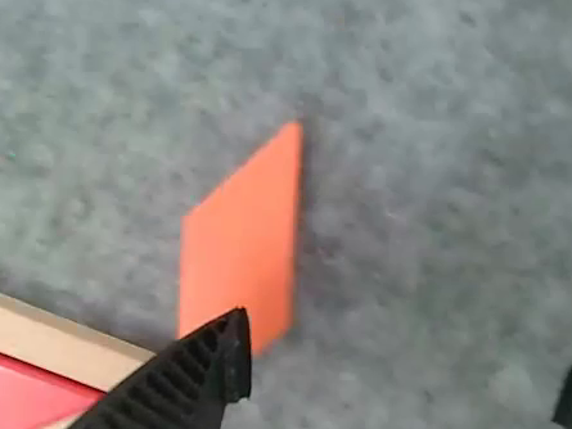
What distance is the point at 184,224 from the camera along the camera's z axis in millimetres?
144

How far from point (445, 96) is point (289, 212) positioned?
0.05 m

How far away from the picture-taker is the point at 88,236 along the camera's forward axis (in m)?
0.14

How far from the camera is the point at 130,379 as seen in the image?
0.10m

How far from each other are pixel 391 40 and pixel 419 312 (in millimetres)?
70

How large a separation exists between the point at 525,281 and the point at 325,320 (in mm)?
54

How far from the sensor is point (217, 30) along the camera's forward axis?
0.464 ft

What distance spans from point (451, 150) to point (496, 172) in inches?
0.52

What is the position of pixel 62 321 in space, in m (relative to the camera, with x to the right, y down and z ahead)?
(-0.053, 0.026, 0.138)

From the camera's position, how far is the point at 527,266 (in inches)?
6.10

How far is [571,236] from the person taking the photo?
0.16m

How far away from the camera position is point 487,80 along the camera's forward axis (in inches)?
5.89

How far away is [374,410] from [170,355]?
68 mm

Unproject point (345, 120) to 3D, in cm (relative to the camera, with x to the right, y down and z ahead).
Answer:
(1.5, -2.4, 14.6)

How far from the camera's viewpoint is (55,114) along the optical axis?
0.14 metres

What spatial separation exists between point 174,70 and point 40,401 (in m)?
0.08

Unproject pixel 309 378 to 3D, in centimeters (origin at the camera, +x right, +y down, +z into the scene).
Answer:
(0.6, 4.3, 15.1)

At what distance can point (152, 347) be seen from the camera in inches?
5.75
